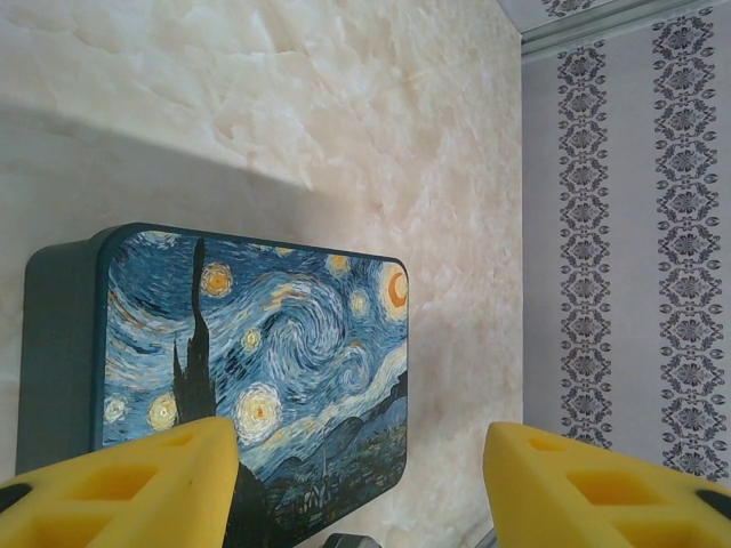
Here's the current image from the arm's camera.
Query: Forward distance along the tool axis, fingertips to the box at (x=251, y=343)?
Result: 7.7 cm
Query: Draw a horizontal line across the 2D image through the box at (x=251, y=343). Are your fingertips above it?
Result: no
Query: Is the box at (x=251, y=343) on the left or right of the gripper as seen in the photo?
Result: left
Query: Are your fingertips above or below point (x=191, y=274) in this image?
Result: below
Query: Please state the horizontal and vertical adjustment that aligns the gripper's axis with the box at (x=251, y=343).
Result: left 4.3 cm, down 2.8 cm
